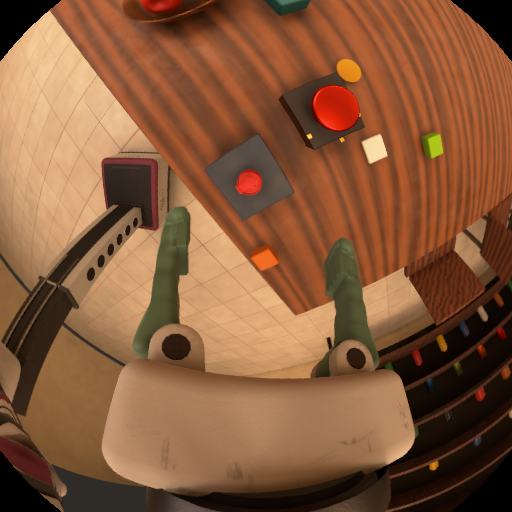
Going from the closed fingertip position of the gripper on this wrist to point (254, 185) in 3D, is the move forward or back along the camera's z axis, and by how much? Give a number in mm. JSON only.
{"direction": "forward", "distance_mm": 137}

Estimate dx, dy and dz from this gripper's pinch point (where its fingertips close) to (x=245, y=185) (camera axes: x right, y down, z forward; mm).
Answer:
(-20, -90, 135)

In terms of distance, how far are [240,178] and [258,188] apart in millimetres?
31

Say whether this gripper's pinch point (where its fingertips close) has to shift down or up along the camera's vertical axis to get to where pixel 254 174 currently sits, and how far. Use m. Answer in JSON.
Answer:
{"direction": "up", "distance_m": 0.104}

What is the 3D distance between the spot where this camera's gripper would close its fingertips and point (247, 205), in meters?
0.188

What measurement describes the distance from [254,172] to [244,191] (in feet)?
0.105

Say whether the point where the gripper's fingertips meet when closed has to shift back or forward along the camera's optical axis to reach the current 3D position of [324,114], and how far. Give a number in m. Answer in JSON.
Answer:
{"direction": "forward", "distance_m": 0.053}

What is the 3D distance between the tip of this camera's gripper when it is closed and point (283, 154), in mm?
252

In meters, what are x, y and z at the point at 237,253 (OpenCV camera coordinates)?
(-0.135, -0.018, 1.411)

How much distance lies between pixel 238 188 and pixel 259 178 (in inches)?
1.35

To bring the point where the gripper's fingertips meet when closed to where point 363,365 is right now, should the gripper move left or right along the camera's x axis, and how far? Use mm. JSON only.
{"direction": "right", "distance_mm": 35}

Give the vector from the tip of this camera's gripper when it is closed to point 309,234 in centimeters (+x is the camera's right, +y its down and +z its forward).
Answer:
(11.5, -3.5, 28.5)

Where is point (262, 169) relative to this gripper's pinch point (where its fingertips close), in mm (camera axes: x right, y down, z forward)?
(5, -117, 136)

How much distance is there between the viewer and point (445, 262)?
782 millimetres

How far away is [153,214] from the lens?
37.32 inches

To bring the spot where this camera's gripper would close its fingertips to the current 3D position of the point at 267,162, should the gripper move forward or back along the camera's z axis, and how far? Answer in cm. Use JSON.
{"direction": "forward", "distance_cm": 12.9}

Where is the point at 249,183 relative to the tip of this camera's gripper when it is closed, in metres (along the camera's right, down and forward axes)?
(-0.014, -0.093, 0.133)

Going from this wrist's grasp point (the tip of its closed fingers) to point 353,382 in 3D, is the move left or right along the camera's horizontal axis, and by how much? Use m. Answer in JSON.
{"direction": "right", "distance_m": 0.022}

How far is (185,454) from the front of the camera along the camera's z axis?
0.022m

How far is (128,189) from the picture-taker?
847mm
